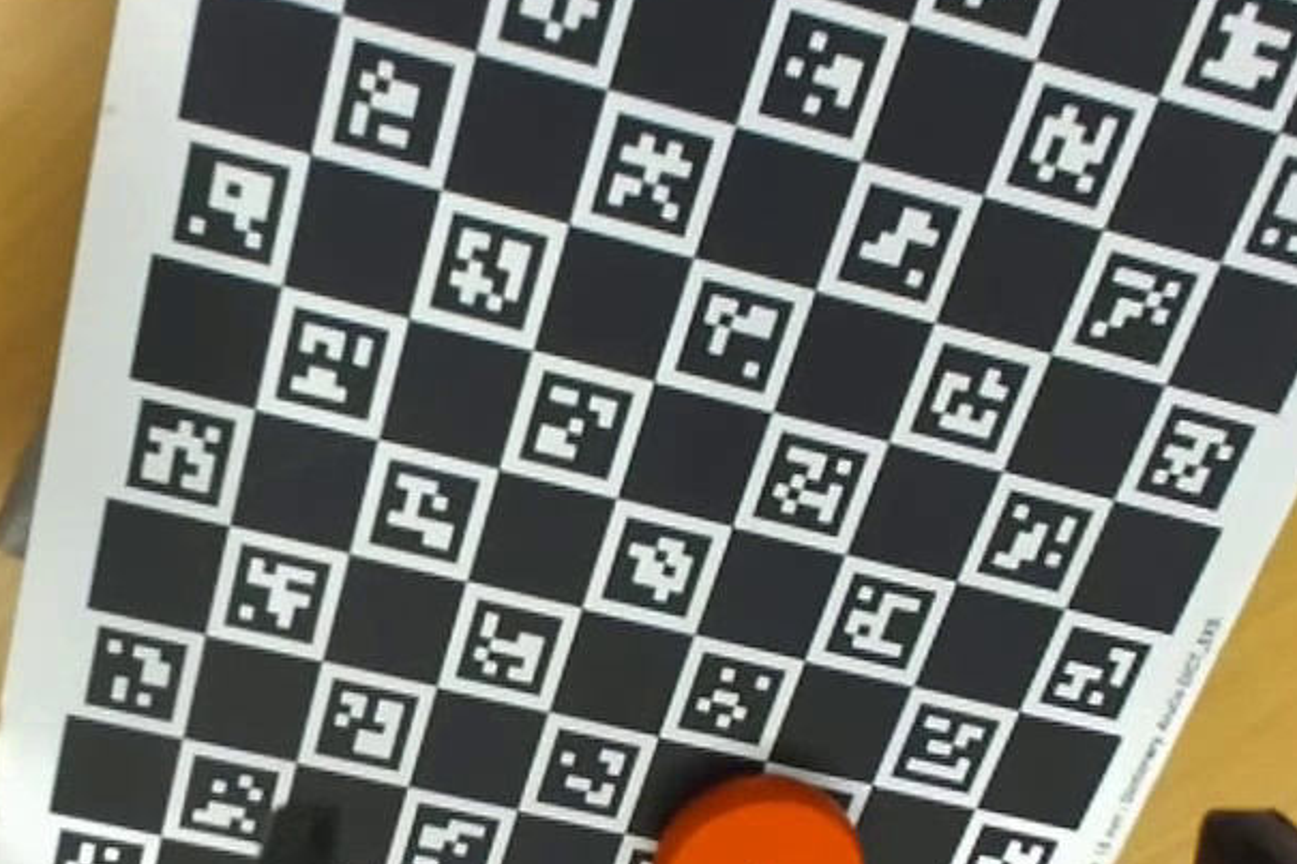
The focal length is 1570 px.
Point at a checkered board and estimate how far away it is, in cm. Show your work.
Pixel: (751, 243)
Edge pixels: (66, 334), (1271, 539)
Size in pixels = √((1271 − 66)² + (539 − 334)²) = 1222 px
Physical size ≈ 19.9 cm
Distance = focal length × physical size / size in pixels = 1570 × 19.9 / 1222 = 25.6 cm
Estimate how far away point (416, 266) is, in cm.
23.9
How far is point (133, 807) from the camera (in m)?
0.275
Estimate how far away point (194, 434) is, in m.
0.248
